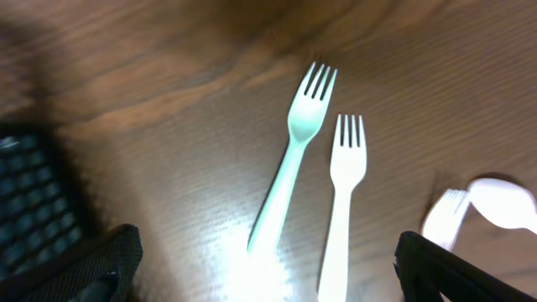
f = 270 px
The camera is separated from the pale green fork @ column 293, row 159 by 8 in.
The along-axis distance from the fingertips to the white fork @ column 341, row 201 works out to 4 in.
The side of the gripper that the white fork @ column 341, row 201 is on is the right.
To grasp the pale green fork @ column 293, row 159, the jaws have to slide right.
